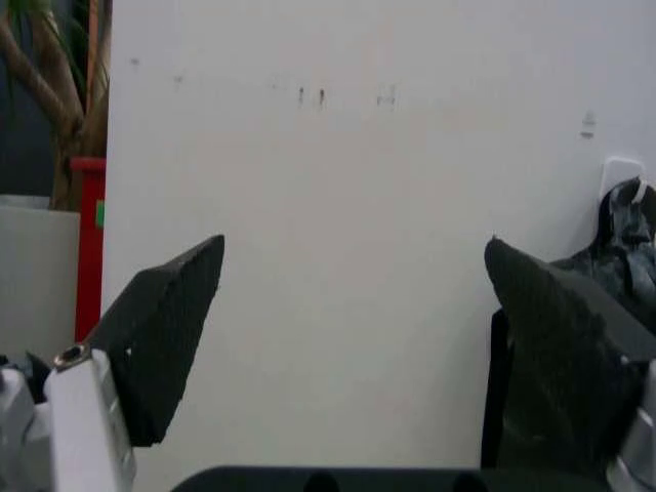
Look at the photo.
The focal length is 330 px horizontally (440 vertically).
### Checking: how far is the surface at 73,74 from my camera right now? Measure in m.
0.876 metres from the camera.

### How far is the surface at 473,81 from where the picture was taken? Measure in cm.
Roughly 47.2 centimetres.

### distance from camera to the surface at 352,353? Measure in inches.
Close to 19.7 inches.

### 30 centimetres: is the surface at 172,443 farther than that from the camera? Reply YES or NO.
YES

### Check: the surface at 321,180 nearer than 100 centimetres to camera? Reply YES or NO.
YES

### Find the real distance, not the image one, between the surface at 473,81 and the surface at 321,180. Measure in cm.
The distance is about 24.0 centimetres.

